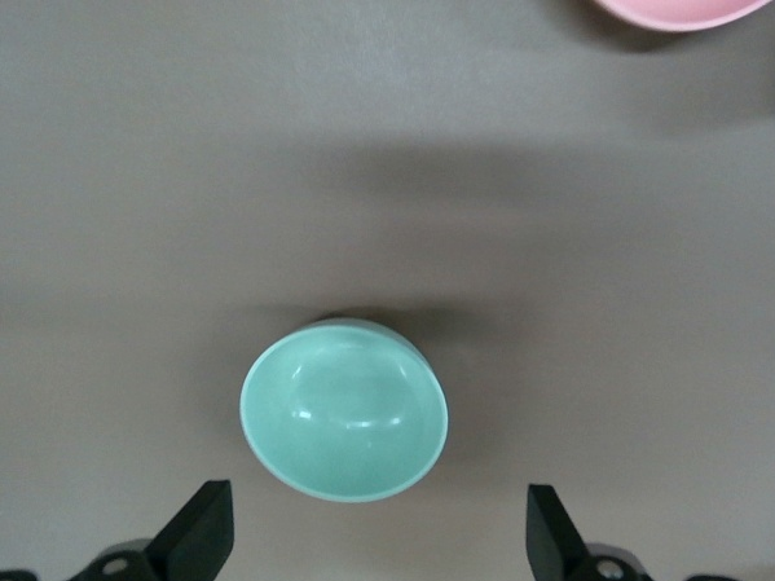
Which way and how far, on each of its three axes, should the hand travel to reach the pink bowl @ (691, 20)? Answer: Go 144 mm to the right, 191 mm up and 98 mm forward.
What lateral offset separates the blue bowl @ (346, 410) from the gripper's fingertips? Answer: Around 41 mm to the left.
From where this photo was taken, how far away is the blue bowl @ (346, 410)? Answer: Looks like 376 mm.
